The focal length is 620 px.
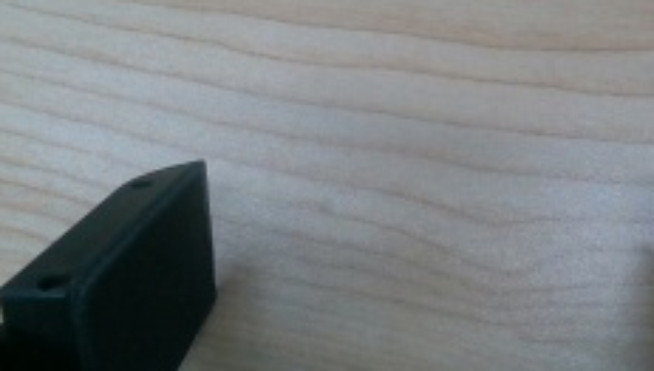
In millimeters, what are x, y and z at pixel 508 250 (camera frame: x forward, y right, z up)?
(101, 31, -11)

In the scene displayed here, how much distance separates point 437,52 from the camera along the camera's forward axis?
4.76 inches

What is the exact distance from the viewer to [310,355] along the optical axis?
3.84 inches

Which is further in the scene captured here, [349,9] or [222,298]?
[349,9]

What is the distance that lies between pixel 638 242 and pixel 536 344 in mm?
26

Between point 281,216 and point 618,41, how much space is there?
7.5cm

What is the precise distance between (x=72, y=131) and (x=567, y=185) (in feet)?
0.303

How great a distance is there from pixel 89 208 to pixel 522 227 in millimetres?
76

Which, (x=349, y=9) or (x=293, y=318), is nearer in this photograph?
(x=293, y=318)

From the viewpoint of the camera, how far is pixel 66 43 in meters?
0.131

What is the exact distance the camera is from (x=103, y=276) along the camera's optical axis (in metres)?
0.064

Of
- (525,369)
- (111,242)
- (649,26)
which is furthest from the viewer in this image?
(649,26)

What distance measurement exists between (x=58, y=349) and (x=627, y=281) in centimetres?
8.2

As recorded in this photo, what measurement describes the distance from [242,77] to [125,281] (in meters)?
0.063

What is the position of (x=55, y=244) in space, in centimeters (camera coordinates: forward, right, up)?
(6.9, -2.8, -0.6)

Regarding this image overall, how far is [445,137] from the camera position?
0.368 feet

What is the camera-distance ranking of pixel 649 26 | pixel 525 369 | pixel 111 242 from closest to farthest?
pixel 111 242, pixel 525 369, pixel 649 26

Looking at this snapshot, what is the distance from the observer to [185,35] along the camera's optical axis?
5.09 inches

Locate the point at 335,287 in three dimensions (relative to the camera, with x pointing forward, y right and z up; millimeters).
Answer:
(102, 2, -17)

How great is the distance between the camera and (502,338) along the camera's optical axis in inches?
3.75

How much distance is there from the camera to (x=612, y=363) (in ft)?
0.300

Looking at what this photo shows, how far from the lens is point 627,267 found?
9.8 cm
